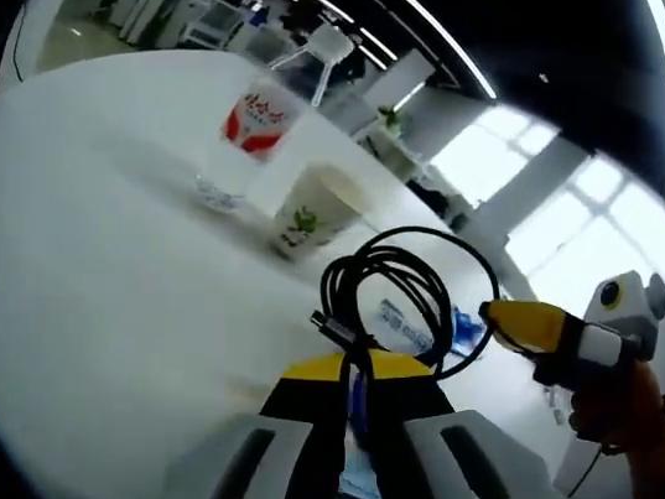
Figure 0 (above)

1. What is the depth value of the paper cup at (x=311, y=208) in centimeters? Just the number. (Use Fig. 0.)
21.2
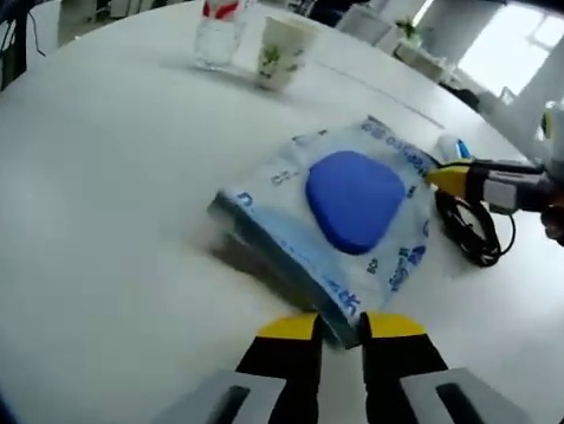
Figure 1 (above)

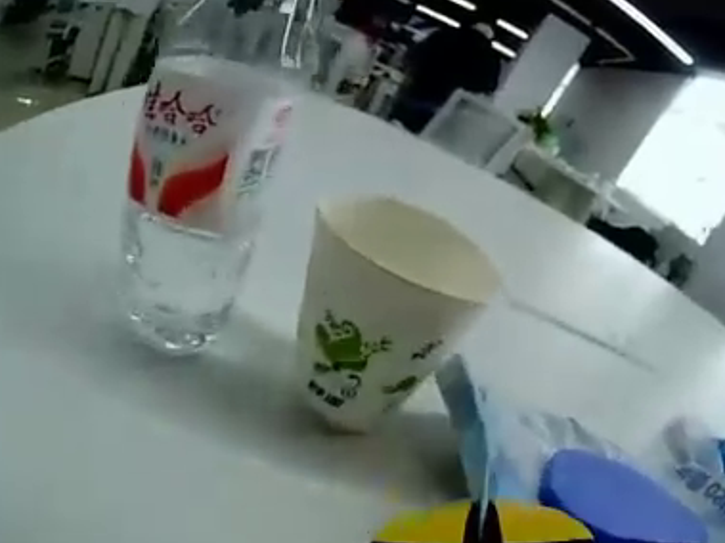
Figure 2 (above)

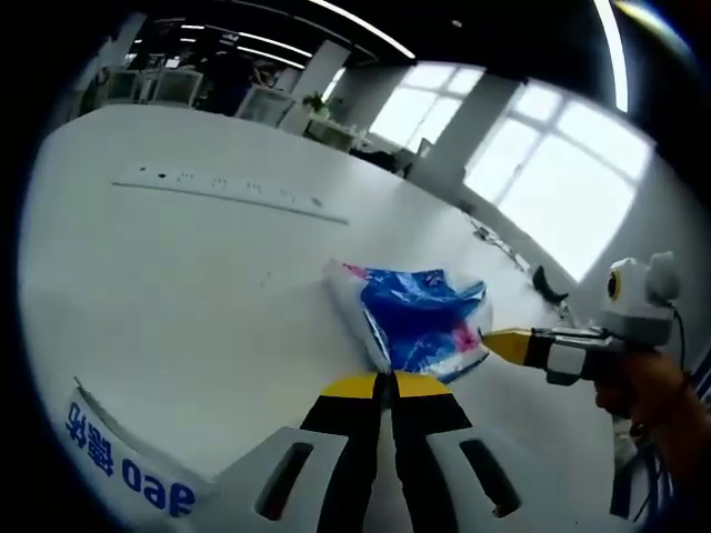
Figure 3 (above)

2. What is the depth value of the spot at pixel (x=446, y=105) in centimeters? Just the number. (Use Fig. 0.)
449.8
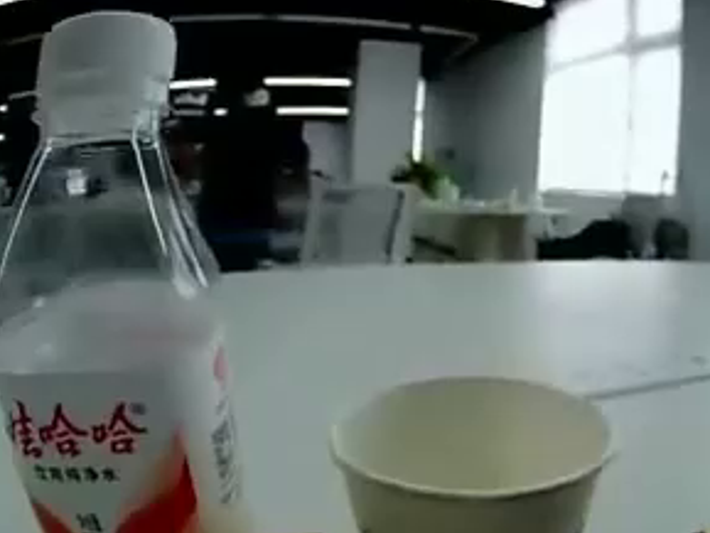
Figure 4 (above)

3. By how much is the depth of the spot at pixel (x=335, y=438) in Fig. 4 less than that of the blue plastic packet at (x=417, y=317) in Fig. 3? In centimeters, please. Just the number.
2.4
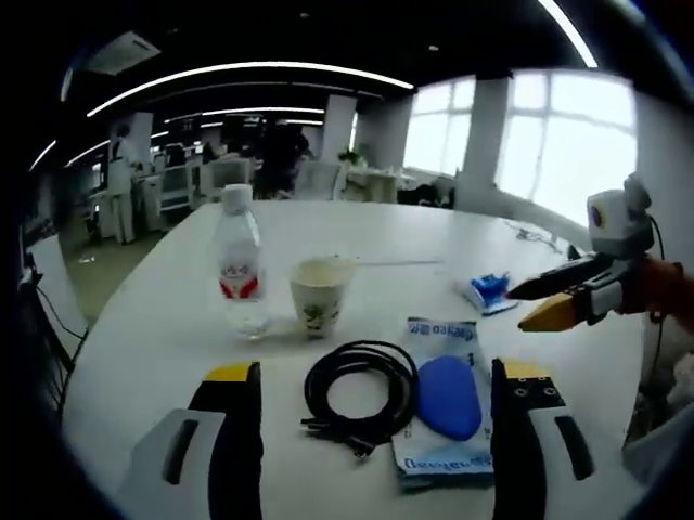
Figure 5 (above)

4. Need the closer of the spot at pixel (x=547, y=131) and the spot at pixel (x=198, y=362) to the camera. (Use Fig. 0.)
spot at pixel (x=198, y=362)
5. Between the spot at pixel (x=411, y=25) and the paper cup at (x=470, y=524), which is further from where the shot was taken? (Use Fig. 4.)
spot at pixel (x=411, y=25)
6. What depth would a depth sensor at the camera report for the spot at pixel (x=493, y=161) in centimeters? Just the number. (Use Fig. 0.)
300.7
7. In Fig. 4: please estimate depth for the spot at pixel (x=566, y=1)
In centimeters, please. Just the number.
394.5
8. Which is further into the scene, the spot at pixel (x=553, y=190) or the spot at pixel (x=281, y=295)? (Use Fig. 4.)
spot at pixel (x=553, y=190)
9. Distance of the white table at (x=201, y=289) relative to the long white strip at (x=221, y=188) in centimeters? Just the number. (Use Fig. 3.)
14.4
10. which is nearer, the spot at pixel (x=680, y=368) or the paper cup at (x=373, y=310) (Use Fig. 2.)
paper cup at (x=373, y=310)
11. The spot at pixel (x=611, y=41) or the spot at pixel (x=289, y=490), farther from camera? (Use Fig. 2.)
spot at pixel (x=611, y=41)
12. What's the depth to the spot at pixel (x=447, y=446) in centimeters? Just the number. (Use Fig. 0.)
4.7
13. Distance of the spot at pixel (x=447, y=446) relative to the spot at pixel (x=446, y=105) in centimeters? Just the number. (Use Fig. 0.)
585.9
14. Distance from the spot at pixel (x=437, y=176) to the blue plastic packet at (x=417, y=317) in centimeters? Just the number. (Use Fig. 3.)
135.8
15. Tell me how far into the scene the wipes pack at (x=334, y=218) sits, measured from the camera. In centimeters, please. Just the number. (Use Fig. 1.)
15.9
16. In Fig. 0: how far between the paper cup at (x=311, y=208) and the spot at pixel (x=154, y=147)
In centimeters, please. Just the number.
17.2
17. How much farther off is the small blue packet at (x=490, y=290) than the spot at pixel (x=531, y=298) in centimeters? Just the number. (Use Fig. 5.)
18.2
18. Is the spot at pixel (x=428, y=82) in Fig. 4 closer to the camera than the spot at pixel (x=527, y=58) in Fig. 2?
No
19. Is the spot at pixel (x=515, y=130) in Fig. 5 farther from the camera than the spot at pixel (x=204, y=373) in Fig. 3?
Yes
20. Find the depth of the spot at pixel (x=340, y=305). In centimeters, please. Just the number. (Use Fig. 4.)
60.9
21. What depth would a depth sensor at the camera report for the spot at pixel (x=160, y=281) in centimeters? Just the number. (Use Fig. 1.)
11.6
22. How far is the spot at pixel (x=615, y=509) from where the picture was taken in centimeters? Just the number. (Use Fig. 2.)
12.1
